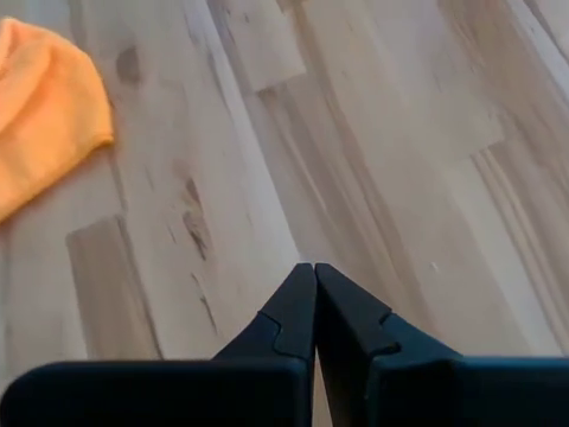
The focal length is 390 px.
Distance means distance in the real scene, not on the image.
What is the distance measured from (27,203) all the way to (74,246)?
0.05 metres

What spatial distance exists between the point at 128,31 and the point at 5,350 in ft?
0.73

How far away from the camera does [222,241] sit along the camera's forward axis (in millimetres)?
219

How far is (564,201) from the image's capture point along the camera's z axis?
195 millimetres

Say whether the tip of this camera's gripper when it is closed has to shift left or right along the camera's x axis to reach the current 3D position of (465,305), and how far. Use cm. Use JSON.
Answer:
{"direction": "right", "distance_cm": 8.0}

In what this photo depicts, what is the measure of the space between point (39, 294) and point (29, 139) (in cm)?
9.7

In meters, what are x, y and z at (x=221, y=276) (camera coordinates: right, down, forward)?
(-0.035, 0.035, 0.214)

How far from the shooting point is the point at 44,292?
9.02 inches

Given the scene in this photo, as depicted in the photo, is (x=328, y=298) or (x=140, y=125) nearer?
(x=328, y=298)

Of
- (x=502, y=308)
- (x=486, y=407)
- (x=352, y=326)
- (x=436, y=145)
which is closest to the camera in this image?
(x=486, y=407)

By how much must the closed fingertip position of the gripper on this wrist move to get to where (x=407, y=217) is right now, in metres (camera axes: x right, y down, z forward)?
(0.056, -0.017, 0.097)

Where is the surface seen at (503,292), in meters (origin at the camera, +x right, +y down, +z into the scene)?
(0.108, 0.039, 0.189)

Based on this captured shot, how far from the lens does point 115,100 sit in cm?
25.6

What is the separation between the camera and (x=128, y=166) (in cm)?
24.2

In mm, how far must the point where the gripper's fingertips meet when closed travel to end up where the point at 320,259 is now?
99

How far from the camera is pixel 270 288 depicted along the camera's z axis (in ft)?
0.68

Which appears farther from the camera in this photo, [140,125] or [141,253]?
[140,125]

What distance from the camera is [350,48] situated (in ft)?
0.78

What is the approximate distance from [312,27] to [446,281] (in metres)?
0.17

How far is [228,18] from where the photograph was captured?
0.850 feet

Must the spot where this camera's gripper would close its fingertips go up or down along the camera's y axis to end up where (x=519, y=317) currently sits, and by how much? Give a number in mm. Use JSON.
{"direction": "down", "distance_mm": 31}

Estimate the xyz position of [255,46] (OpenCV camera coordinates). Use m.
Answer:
(-0.019, -0.108, 0.250)

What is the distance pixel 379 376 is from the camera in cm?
5.5

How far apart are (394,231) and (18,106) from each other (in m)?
0.24

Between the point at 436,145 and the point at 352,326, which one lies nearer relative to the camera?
the point at 352,326

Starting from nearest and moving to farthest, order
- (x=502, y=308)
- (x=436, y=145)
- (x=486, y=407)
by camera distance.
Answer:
(x=486, y=407), (x=502, y=308), (x=436, y=145)

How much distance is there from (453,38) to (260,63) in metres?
0.12
